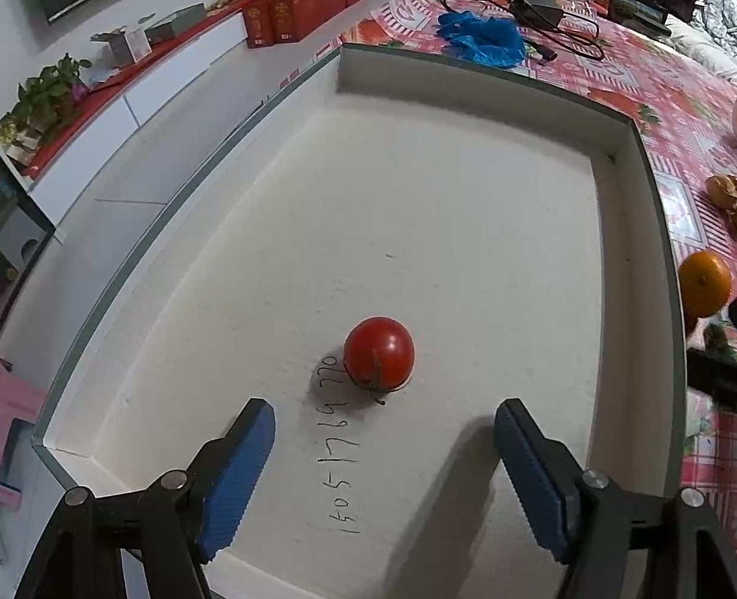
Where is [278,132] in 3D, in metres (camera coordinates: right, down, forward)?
(-0.051, -0.094, 0.189)

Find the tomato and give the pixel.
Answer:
(378, 354)

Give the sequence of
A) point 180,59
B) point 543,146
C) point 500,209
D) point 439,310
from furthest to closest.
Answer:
point 180,59, point 543,146, point 500,209, point 439,310

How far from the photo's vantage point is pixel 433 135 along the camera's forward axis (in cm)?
20.2

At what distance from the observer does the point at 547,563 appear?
3.53 inches

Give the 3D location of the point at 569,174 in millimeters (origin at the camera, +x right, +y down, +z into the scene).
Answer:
(117, -74, 184)

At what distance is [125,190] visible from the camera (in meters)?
1.070

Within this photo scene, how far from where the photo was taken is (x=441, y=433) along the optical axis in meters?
0.117

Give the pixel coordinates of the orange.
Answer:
(704, 285)

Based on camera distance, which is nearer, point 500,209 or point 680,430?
point 680,430

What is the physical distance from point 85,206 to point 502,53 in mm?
1426

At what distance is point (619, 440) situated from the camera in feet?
0.358

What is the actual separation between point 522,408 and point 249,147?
169mm

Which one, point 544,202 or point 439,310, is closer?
point 439,310

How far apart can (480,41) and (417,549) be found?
394mm

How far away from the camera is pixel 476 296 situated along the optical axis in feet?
0.475

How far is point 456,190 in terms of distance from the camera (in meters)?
0.177

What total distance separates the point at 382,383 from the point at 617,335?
0.341 feet

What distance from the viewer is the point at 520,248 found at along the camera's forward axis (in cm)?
15.7
